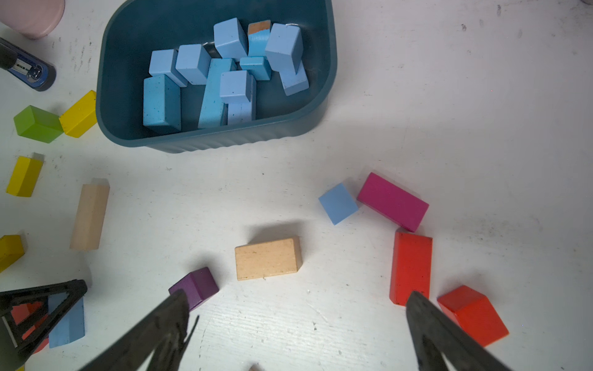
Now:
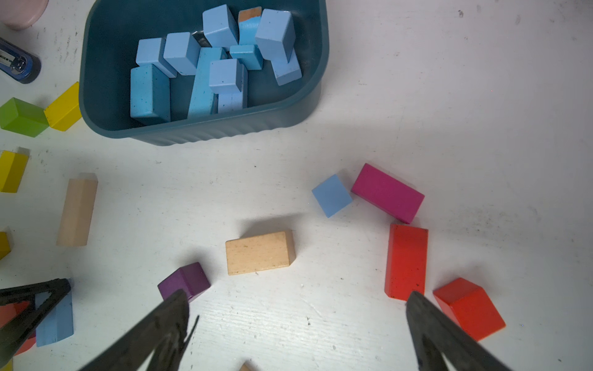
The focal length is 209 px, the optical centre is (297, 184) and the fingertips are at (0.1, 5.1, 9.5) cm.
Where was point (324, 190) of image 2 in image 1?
[331, 198]
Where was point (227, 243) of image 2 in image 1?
[237, 249]
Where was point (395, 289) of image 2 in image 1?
[399, 296]
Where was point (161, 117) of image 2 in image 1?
[172, 125]
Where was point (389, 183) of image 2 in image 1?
[394, 192]
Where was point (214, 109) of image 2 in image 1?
[224, 118]
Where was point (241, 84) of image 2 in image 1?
[251, 95]
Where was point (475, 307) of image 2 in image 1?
[479, 315]
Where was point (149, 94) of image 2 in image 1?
[161, 103]
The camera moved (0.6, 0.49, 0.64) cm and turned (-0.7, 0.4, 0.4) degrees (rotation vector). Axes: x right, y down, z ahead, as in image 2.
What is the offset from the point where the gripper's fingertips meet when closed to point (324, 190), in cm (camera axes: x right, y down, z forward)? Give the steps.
Match in image 1: (331, 198)
Lens distortion: small
With the camera's turn undone = (331, 198) rotated by (0.7, -0.4, -0.4) degrees = (330, 195)
Disparity in x = 330 − 324 = 6 px, too small to triangulate
Depth ≈ 20.6 cm
Right of the camera = (x − centre x) × depth ÷ focal length = (324 − 297) × 20.6 ÷ 209 = 2.7 cm
Down from the camera = (y − centre y) × depth ÷ focal length = (190 − 184) × 20.6 ÷ 209 = 0.6 cm
From the fingertips = (right, down, depth) − fingertips = (2.7, 0.6, 20.6) − (0.1, 5.1, 9.5) = (2.6, -4.5, 11.1) cm
Between the fingers? no
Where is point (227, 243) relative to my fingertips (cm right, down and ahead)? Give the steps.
Match in image 1: (237, 249)
Lens distortion: small
With the camera's turn undone = (237, 249) rotated by (0.7, -0.4, -0.4) degrees = (236, 247)
Disparity in x = 236 − 227 = 9 px, too small to triangulate
Depth ≈ 19.7 cm
Right of the camera ≈ -6.6 cm
Down from the camera ≈ 5.2 cm
From the fingertips = (right, down, depth) − fingertips = (-6.6, 5.2, 19.7) − (0.1, 5.1, 9.5) = (-6.7, 0.1, 10.2) cm
Between the fingers? no
